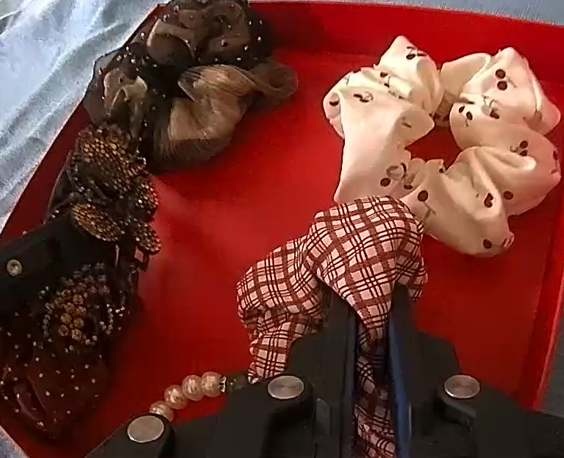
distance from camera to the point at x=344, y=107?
14.3 centimetres
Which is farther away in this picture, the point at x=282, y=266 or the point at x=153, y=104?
The point at x=153, y=104
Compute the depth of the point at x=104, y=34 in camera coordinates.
31.3 centimetres
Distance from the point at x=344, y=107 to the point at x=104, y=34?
26.1 centimetres
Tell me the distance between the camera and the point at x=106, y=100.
19.9 centimetres
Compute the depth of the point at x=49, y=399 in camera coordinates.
15.4 centimetres
